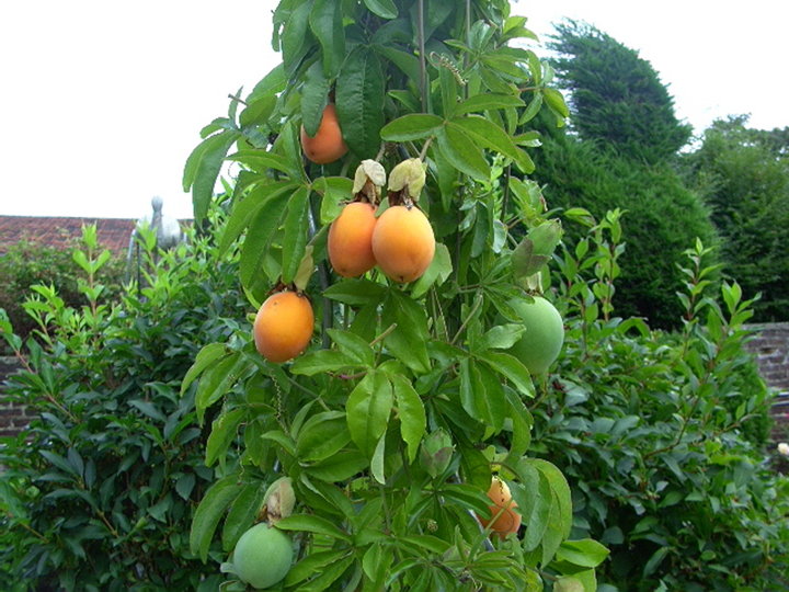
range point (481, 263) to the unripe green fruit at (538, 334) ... 72 mm
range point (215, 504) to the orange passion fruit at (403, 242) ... 261 mm
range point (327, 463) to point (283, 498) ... 42 mm
